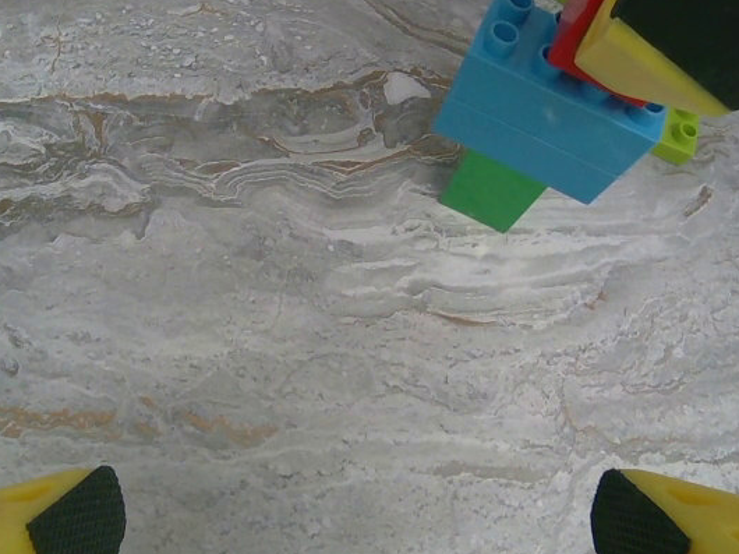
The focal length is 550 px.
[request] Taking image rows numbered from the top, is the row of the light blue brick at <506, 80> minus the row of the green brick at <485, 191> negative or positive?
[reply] Negative
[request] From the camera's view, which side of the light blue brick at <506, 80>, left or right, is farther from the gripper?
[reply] Right
